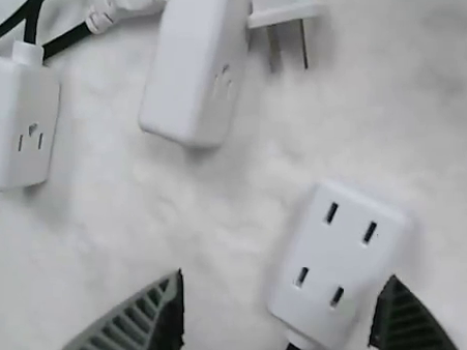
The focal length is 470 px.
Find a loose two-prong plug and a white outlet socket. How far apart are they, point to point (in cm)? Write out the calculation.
Loose two-prong plug: at (284, 2), depth ≈ 13.7 cm
White outlet socket: at (336, 261), depth ≈ 14.5 cm
Gap across the image ≈ 7.8 cm
Depth gap = 14.5 − 13.7 = 0.8 cm
Distance = √(gap across the image² + depth gap²) = √(7.8² + 0.8²) = 7.8 cm
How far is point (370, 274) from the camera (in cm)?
14.2
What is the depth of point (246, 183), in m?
0.15
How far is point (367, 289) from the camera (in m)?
0.14
